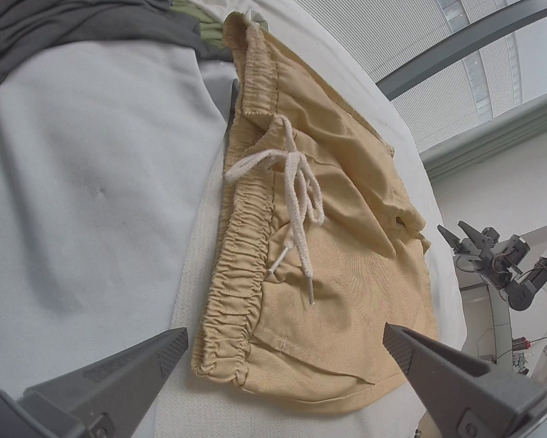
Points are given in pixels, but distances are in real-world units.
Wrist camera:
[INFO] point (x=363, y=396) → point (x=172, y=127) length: 25.4 centimetres
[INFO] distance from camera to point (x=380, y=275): 24.5 centimetres
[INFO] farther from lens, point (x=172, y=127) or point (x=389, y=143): Point (x=389, y=143)
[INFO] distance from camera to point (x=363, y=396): 13.9 centimetres
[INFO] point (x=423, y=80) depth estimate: 102.8 centimetres
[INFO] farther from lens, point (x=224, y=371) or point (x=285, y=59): Point (x=285, y=59)
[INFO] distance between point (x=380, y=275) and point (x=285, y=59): 26.8 centimetres
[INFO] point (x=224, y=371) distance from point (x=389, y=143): 65.0 centimetres
